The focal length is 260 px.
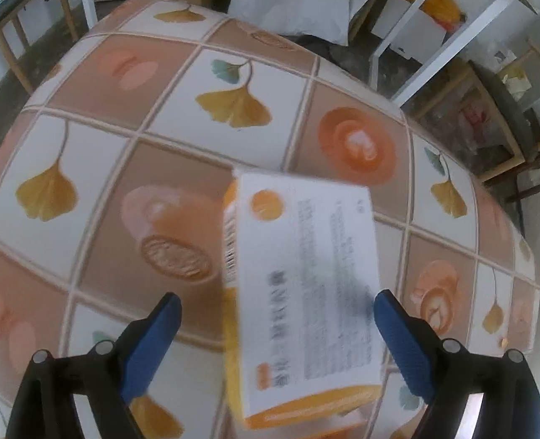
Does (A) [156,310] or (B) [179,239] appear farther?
(B) [179,239]

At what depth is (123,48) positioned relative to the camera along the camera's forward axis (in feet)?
0.512

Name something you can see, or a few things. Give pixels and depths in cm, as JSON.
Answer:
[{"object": "tiled-pattern table", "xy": [67, 159], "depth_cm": 12.3}]

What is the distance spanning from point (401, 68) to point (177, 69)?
4.442 feet

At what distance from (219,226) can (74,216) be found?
87 millimetres

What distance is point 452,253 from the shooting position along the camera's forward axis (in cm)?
17.4

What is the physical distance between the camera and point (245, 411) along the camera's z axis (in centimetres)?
8.7

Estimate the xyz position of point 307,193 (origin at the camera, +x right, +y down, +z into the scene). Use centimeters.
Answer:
(1.7, -1.2, 11.9)

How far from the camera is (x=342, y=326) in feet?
0.346

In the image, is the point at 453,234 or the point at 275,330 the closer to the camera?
the point at 275,330

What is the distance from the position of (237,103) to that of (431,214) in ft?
0.557

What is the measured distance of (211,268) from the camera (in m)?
0.131

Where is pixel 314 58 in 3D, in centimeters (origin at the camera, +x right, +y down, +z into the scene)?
(3.9, -14.7, 19.9)

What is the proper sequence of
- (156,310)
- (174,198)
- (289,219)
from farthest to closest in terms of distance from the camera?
(174,198) > (289,219) > (156,310)

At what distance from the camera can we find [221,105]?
160 mm

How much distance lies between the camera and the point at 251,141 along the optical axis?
0.157m

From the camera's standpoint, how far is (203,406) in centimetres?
10.7

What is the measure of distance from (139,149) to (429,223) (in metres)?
0.213
